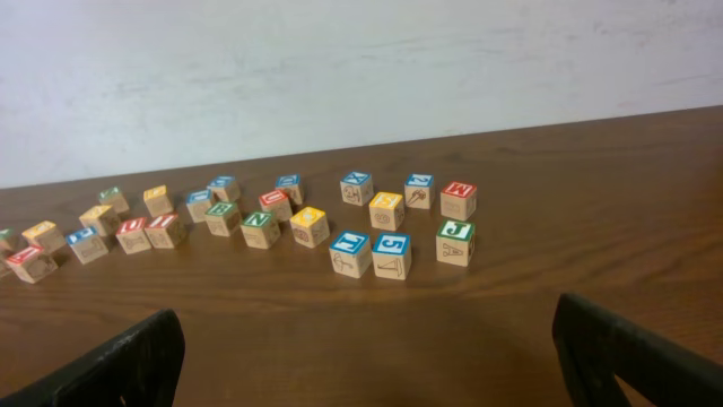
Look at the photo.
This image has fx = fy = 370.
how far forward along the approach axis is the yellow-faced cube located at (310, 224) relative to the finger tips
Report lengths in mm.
269 millimeters

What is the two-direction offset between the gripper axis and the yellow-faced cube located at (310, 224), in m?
left 0.052 meters, then down 0.111 meters

